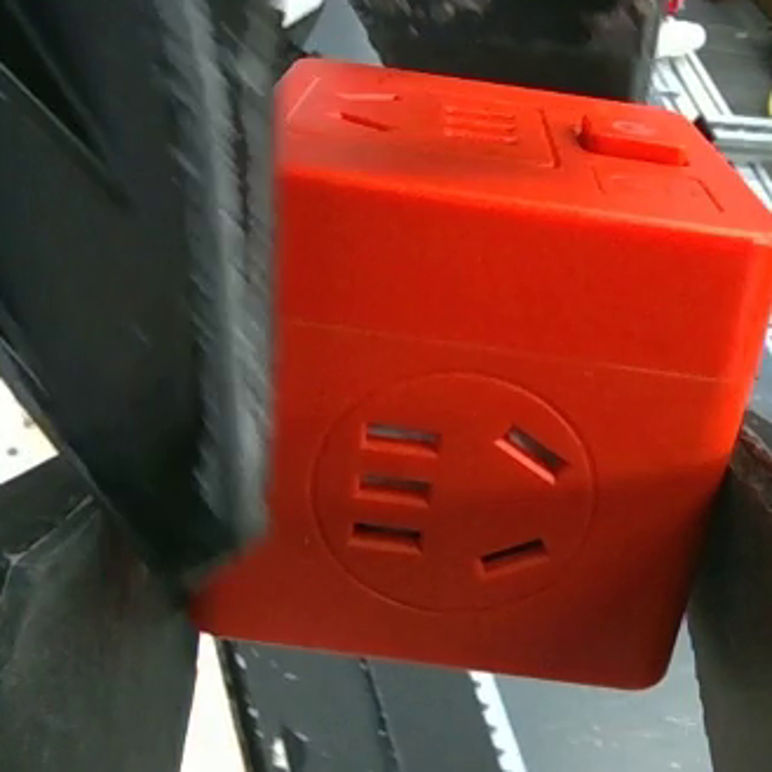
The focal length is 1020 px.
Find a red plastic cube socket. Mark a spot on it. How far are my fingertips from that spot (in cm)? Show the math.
Where the fingertips would meet: pixel (441, 397), depth ≈ 14.9 cm
Red plastic cube socket: pixel (531, 242), depth ≈ 10.0 cm
Forward = object depth − fingertip depth = 10.0 − 14.9 = -4.9 cm
Right of the fingertips ≈ 0.9 cm
Down from the fingertips ≈ -2.2 cm
Distance = √(forward² + right² + down²) = √((-4.9)² + 0.9² + (-2.2)²) = 5.4 cm
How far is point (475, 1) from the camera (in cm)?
17.0
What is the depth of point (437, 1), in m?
0.17
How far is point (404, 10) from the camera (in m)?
0.18
